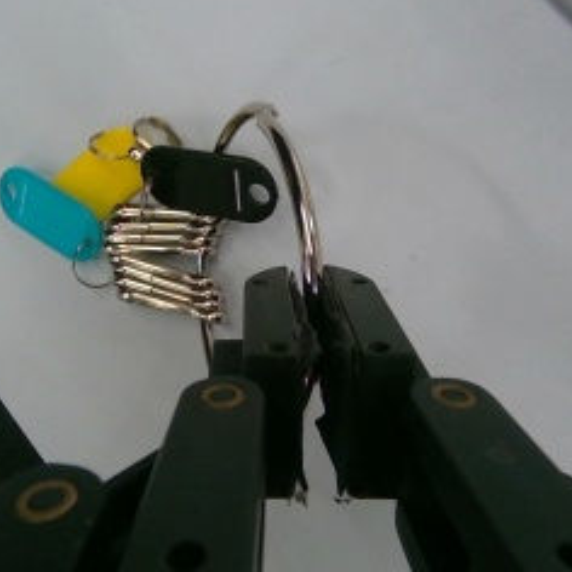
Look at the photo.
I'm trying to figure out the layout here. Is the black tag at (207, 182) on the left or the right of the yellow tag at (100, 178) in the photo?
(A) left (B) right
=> B
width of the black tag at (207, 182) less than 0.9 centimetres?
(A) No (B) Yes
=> A
